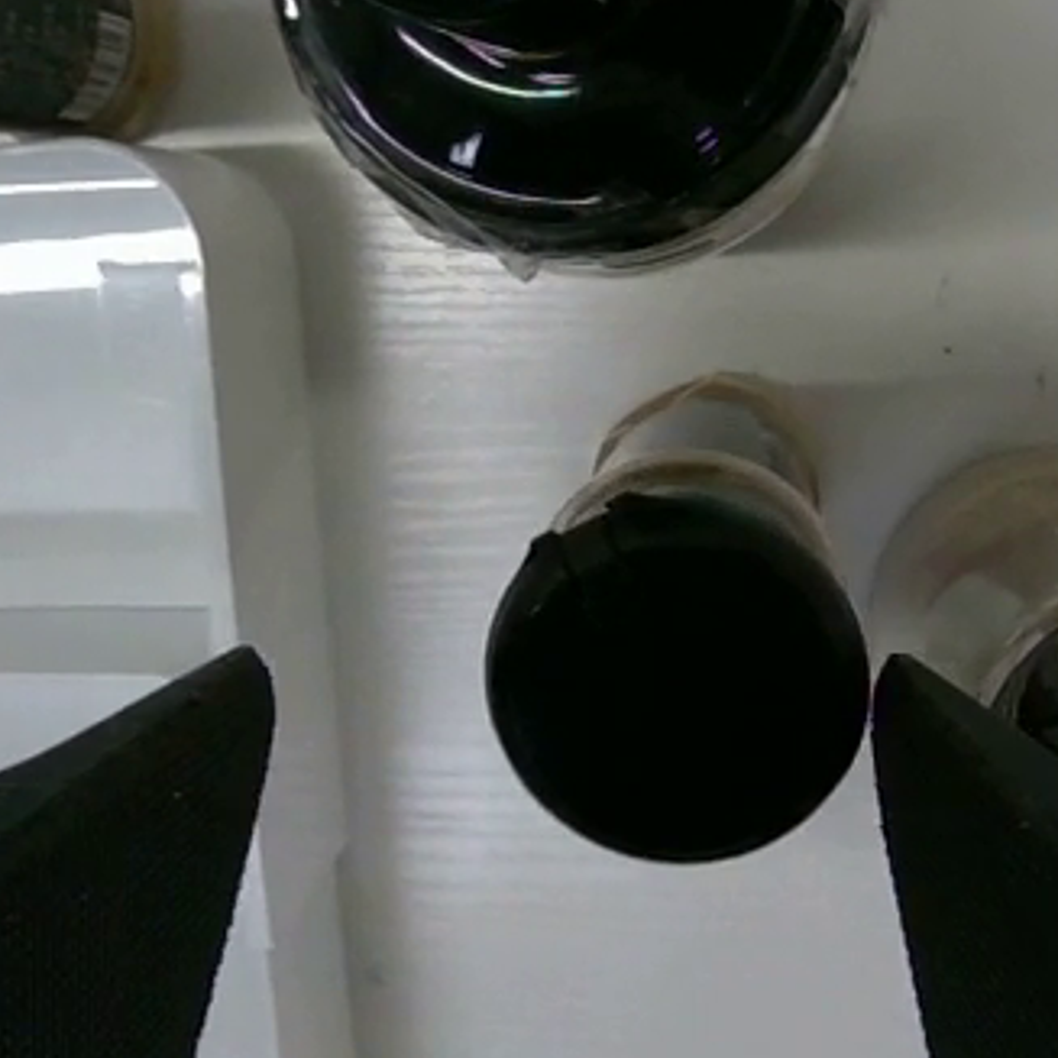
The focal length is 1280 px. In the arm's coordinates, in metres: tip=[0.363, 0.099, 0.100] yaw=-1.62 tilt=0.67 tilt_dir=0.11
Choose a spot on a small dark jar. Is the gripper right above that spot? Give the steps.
Small dark jar: at (677, 671)
Going straight down, the gripper lands at: (567, 677)
Gap right in the picture ≈ 0.015 m
Gap up in the picture ≈ 0.008 m
Picture right, in the arm's axes = (cos(yaw), sin(yaw)) = (cos(-1.62), sin(-1.62)) = (-0.049, -0.999)
Picture up, in the arm's axes = (-sin(yaw), cos(yaw)) = (0.999, -0.049)
Move = gap right · picture right + gap up · picture up = 0.015 · (-0.049, -0.999) + 0.008 · (0.999, -0.049) = (0.007, -0.015) m
Target = tip + move = (0.363, 0.099) + (0.007, -0.015) = (0.370, 0.084) m
Distance to move = √(0.007² + (-0.015)²) = 0.017 m
Lined up (within 0.02 m)? 0.017 < 0.02, so yes
